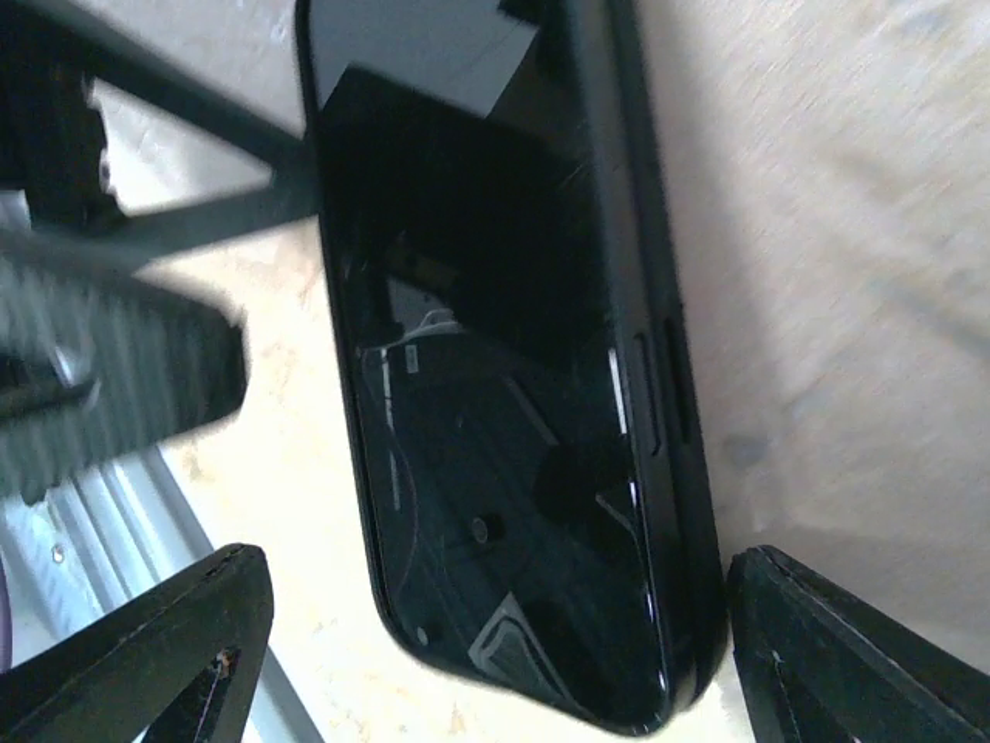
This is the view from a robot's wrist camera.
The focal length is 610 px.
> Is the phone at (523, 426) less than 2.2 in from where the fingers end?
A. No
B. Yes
B.
